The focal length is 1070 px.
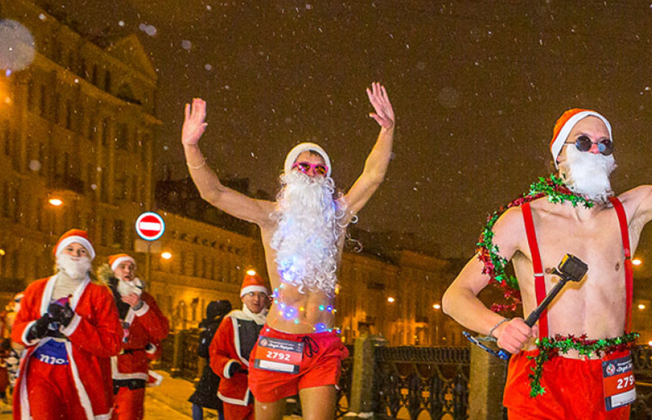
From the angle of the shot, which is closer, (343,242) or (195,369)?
(343,242)

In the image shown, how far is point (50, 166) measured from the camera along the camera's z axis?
197 feet

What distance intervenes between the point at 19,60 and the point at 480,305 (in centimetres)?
5423

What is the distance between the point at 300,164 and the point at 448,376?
5.52 meters

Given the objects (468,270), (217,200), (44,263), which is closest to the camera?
(468,270)

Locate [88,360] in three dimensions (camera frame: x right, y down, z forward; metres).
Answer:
(-1.35, 0.86, 6.16)

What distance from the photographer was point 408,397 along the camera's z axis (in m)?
11.6

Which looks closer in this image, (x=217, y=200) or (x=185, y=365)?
(x=217, y=200)

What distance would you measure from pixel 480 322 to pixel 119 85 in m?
67.9

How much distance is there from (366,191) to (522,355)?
7.44 feet

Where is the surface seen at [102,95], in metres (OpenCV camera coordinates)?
(-13.53, -6.96, 65.96)

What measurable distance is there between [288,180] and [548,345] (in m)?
2.44

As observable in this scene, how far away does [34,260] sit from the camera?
57833 mm

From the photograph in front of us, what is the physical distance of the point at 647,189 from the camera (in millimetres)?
4051

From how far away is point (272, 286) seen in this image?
18.6 feet

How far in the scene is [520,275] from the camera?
397cm

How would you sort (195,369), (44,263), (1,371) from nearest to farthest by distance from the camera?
(1,371) < (195,369) < (44,263)

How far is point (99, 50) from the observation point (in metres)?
65.9

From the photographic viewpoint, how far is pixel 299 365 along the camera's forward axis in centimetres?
542

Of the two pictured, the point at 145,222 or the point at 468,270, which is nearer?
the point at 468,270

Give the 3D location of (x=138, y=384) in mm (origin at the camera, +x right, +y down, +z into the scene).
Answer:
(-1507, 1403, 8674)

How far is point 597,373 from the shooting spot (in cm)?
369

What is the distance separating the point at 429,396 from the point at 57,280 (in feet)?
18.7
